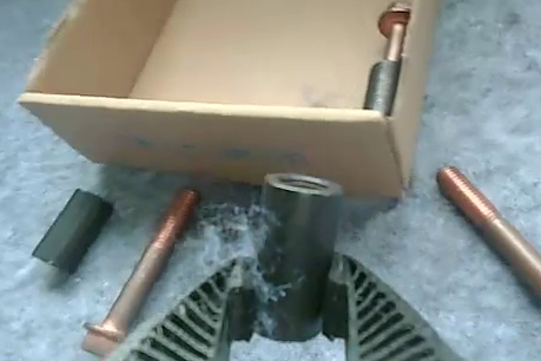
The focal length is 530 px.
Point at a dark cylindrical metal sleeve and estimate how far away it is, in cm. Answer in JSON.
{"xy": [302, 204], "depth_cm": 10.6}
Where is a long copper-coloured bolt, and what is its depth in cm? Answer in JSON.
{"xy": [103, 336], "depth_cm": 19.4}
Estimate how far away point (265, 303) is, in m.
0.109
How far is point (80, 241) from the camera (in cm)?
22.6
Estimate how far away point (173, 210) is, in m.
0.224
